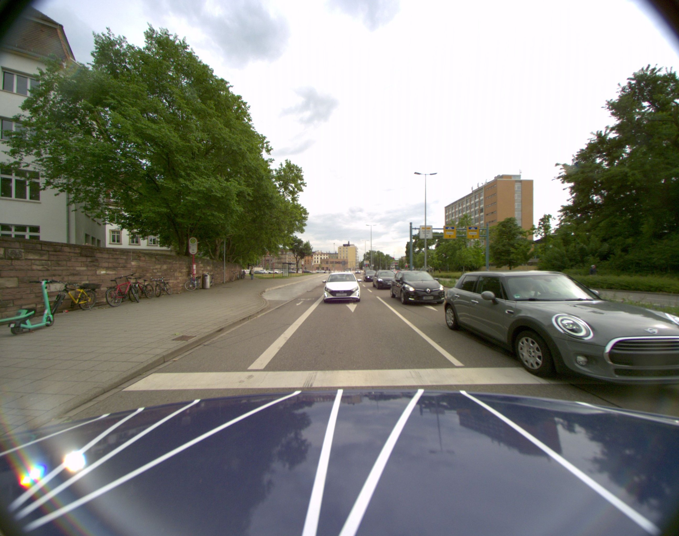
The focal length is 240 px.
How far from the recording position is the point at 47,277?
725 centimetres

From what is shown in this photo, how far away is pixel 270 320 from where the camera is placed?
8068 millimetres

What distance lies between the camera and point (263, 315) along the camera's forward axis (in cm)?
914

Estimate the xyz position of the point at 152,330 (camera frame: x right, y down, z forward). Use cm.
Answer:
(-496, 157, 627)

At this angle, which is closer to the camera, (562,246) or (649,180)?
(649,180)

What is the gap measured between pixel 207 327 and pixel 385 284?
1345 cm

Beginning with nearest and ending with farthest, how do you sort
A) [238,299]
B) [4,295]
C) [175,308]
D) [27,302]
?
[4,295] → [27,302] → [175,308] → [238,299]

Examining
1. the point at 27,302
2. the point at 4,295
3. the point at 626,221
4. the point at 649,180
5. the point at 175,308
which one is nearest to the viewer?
the point at 4,295

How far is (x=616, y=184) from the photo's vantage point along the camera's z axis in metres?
19.4

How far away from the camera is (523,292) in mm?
4781

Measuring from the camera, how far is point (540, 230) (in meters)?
43.7

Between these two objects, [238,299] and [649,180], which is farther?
[649,180]

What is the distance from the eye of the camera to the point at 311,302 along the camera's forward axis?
497 inches

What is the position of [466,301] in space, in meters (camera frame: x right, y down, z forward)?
(2.64, 0.65, 5.02)

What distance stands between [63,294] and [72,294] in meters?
0.23

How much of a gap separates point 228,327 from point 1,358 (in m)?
3.78

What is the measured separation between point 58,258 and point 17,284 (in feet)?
4.28

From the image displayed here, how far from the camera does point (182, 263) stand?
15.2 m

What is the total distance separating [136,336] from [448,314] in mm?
7536

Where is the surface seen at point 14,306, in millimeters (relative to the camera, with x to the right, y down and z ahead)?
(-8777, 953, 6412)

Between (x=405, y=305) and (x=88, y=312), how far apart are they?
11.6 metres

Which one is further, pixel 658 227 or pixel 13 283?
pixel 658 227

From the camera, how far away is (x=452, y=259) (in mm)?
62840
